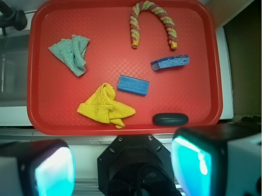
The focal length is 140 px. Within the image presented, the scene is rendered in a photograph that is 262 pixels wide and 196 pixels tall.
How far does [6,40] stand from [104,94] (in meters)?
0.279

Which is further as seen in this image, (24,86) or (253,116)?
(24,86)

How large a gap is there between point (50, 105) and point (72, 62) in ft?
0.335

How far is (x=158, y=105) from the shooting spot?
0.283m

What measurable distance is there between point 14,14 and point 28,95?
0.177m

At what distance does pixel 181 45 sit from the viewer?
0.292 metres

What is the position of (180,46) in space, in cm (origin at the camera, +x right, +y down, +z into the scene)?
(12.4, -11.8, 29.2)

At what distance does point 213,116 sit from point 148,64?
178 mm

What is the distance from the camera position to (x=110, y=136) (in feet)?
0.907

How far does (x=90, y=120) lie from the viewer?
0.277 metres

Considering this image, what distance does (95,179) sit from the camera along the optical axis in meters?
0.272

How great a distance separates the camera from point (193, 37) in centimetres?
29.4

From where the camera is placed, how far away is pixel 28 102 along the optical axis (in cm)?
26.3

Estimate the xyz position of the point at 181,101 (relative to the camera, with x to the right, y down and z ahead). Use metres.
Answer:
(0.122, 0.003, 0.285)

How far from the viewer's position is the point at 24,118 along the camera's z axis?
281 mm

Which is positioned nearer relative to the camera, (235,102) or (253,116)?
(253,116)

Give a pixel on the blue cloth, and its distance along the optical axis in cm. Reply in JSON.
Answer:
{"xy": [72, 53], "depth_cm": 26.3}
